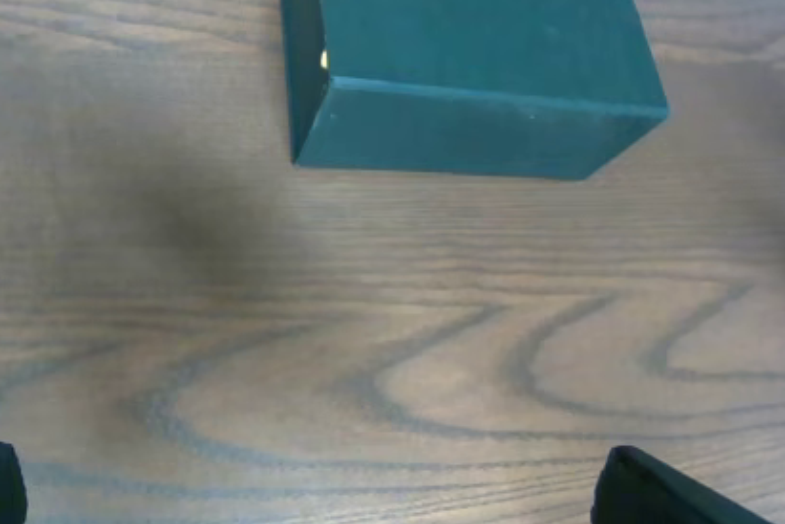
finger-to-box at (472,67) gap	275 millimetres
